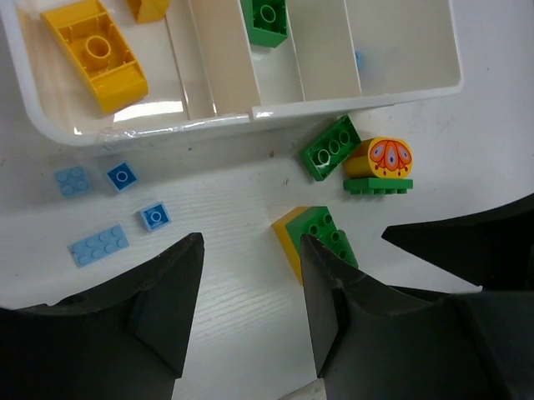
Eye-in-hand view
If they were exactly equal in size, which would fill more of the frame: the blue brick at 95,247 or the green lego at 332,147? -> The blue brick.
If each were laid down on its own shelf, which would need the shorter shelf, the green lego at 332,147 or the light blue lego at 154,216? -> The light blue lego.
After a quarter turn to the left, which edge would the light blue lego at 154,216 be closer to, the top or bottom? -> Bottom.
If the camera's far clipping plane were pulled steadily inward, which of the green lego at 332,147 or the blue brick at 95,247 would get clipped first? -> The green lego.
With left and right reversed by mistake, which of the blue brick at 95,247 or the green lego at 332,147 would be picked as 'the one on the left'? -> The green lego.
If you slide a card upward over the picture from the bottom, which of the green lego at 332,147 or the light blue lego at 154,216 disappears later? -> The green lego.
